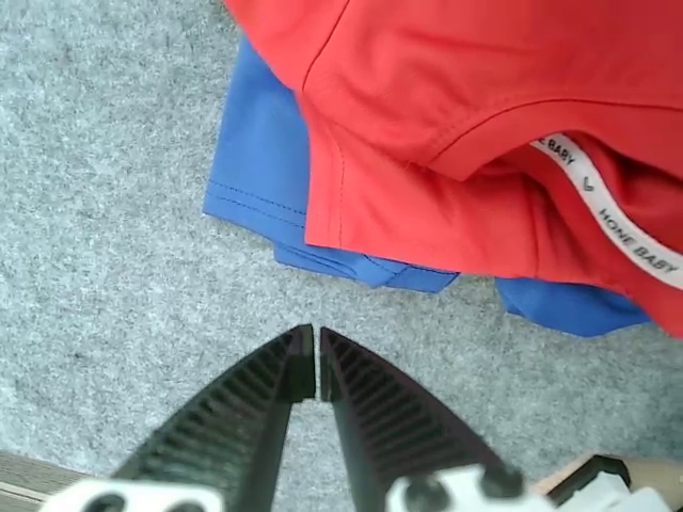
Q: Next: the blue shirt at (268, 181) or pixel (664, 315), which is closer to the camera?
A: pixel (664, 315)
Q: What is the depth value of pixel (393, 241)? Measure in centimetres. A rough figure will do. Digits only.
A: 20
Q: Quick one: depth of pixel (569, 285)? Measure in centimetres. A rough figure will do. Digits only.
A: 19
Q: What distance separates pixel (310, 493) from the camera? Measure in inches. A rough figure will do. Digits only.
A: 11
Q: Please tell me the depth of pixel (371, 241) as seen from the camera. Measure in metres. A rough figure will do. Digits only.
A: 0.20
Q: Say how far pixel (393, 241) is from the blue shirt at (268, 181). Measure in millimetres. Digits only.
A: 65
